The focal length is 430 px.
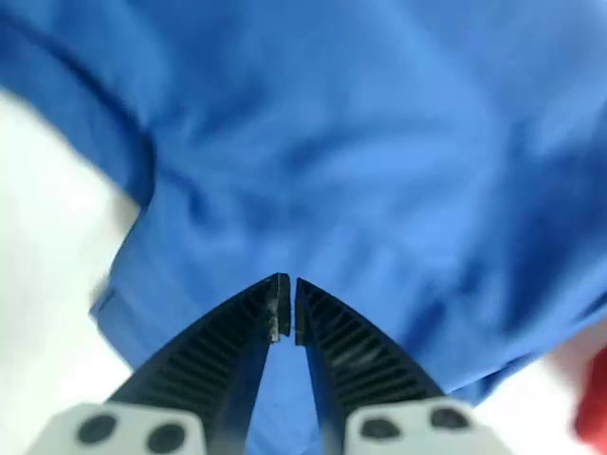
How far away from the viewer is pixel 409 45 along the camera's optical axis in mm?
139

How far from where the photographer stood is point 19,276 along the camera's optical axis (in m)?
0.148

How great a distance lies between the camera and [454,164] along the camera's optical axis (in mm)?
150

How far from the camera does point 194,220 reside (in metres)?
0.147

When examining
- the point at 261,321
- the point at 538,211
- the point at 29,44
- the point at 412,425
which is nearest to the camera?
the point at 412,425

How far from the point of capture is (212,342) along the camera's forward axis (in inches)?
3.89

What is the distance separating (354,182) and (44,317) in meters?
0.119

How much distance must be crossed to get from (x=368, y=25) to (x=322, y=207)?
0.060m

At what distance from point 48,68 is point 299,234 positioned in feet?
0.311

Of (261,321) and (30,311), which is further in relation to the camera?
(30,311)

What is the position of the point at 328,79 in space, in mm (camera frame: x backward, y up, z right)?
(-139, 48, 5)

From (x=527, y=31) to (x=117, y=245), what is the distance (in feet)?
0.507

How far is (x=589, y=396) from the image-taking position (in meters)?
0.140

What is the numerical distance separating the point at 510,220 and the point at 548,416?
84 millimetres

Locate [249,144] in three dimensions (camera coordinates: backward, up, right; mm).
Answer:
(-142, 28, -21)

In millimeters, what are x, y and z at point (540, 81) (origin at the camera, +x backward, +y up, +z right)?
(-144, 49, 76)

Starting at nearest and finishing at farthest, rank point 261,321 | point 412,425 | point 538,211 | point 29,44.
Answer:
point 412,425 < point 261,321 < point 29,44 < point 538,211

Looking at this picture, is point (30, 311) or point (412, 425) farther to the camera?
point (30, 311)

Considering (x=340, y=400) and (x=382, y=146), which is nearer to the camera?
(x=340, y=400)

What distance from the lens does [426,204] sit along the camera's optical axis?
0.150 m

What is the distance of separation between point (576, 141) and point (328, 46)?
91 millimetres

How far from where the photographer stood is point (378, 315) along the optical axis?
0.526ft

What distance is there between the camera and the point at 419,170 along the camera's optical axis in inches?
5.82
